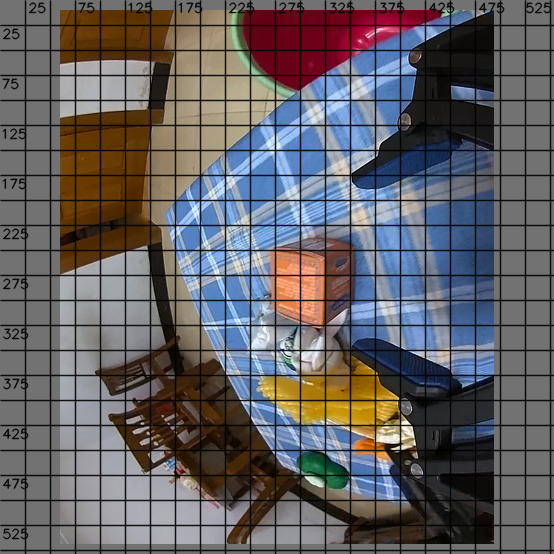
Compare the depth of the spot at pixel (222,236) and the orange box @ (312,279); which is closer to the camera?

the orange box @ (312,279)

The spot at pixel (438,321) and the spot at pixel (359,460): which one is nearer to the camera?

the spot at pixel (438,321)

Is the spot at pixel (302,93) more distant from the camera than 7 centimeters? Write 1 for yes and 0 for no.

1

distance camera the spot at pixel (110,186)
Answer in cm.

150.5 centimeters

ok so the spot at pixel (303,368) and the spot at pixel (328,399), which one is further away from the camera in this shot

the spot at pixel (303,368)

